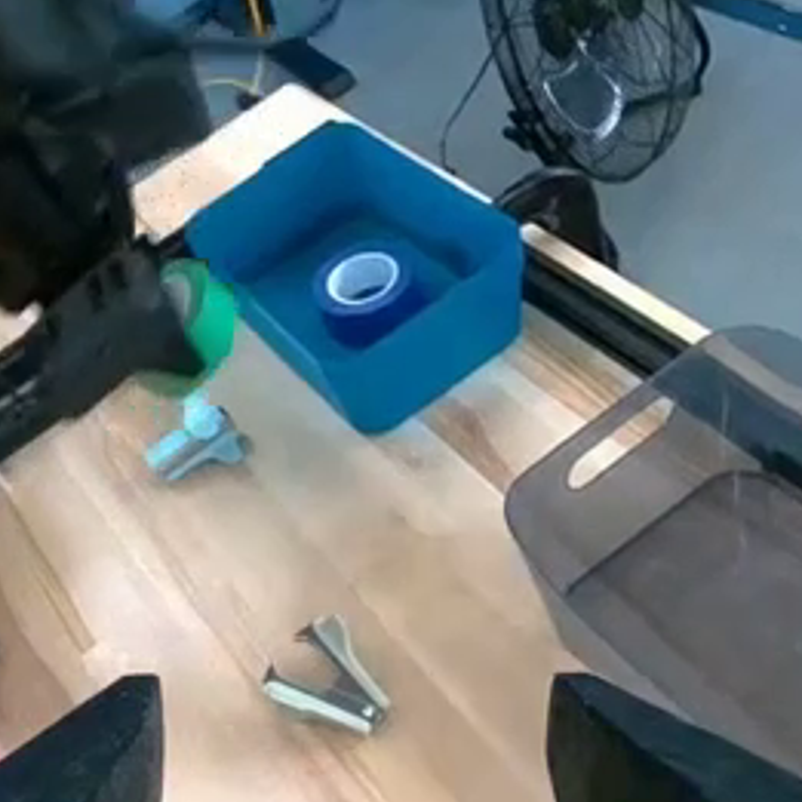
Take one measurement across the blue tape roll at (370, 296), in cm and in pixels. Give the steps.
Actual size ≈ 5.5 cm
Edge pixels: (324, 315), (409, 272)
Size in the image = √((409 - 324)² + (315 - 272)²) = 95 px
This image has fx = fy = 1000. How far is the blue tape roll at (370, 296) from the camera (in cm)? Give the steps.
Depth = focal length · actual size / size in the image = 1000 · 5.5 / 95 = 57.9 cm
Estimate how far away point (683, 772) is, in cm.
8.0
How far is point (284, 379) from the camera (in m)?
0.599
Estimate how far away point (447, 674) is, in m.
0.454
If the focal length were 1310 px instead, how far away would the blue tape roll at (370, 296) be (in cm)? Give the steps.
Depth = focal length · actual size / size in the image = 1310 · 5.5 / 95 = 75.8 cm
